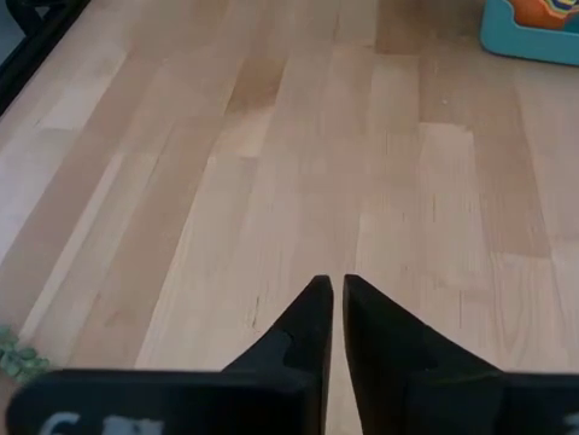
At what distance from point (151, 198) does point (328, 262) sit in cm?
16.4

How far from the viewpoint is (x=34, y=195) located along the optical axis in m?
0.353

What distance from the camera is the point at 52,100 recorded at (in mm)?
423

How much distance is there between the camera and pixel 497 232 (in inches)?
11.56

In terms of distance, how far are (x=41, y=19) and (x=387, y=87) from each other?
1.424ft

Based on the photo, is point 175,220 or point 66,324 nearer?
point 66,324

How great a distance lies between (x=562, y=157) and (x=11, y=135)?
1.707 ft

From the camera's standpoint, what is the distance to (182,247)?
31.0cm

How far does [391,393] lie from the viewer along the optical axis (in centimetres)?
6.5

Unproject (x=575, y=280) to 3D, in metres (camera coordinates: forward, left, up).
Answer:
(0.268, -0.202, -0.045)

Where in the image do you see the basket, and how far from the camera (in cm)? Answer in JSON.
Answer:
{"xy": [561, 35], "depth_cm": 35.0}

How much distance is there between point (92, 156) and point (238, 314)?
0.720 feet

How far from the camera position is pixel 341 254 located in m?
0.295

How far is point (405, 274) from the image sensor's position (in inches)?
11.09

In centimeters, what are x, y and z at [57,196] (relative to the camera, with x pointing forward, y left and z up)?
(35.0, 20.7, 1.9)

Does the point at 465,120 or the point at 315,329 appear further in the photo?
the point at 465,120

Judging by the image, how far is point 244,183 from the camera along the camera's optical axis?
13.42 inches

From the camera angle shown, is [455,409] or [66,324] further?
[66,324]
